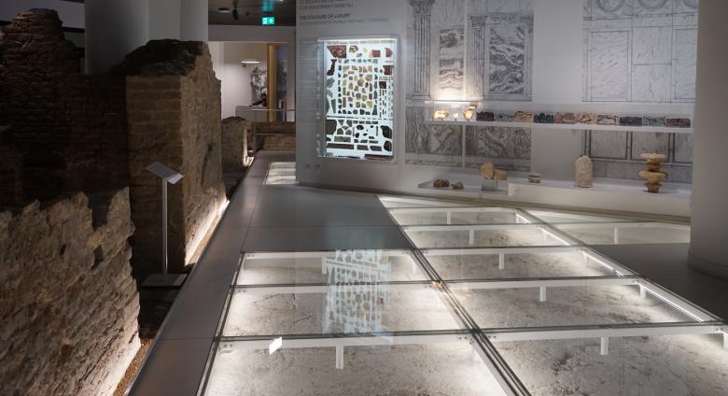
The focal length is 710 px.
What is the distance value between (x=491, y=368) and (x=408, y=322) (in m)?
1.02

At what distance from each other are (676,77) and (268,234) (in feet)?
19.9

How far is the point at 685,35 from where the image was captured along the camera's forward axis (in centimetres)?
977

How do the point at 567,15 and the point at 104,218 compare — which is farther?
the point at 567,15

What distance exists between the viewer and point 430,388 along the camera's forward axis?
3.86 m

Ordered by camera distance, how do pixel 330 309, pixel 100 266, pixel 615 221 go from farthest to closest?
1. pixel 615 221
2. pixel 330 309
3. pixel 100 266

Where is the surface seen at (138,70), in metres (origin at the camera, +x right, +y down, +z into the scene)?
(-2.47, -1.40, 7.78)

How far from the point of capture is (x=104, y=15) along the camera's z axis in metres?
8.52

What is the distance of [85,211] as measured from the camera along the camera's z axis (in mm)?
3742

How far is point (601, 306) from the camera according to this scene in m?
5.46

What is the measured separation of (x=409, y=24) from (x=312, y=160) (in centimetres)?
299

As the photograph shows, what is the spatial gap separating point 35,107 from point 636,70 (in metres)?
7.85

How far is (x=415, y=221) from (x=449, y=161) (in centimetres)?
271

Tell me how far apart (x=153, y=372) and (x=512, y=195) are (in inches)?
293

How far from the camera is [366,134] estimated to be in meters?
12.2

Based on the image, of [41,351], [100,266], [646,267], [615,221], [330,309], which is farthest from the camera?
[615,221]

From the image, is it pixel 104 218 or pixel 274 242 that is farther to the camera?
pixel 274 242

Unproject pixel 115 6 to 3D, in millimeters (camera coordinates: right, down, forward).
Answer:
(-2990, -2306, 8523)

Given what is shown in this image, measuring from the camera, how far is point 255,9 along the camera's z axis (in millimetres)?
21641

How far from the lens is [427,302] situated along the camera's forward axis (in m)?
5.42

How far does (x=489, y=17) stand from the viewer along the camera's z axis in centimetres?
1095

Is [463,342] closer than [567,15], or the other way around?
[463,342]

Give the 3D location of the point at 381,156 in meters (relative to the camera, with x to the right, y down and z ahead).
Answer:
(0.29, -0.71, 12.06)
